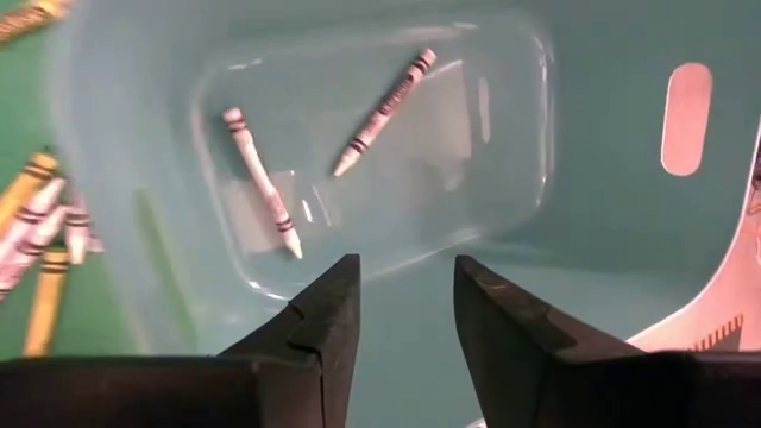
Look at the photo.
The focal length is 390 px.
To face the white crayon at x=233, y=114 head-on, the hand should translate 86mm to the left and 32mm up.
The image puts the white crayon at x=233, y=114 at a depth of 201mm.
The pale pinkish-white crayon at x=36, y=209 lies roughly 182mm from the fingertips.
Measured against the claw, the glossy plastic bin at x=511, y=176 lies right.
To reach the yellow-green crayon at x=54, y=268, the hand has to go left.
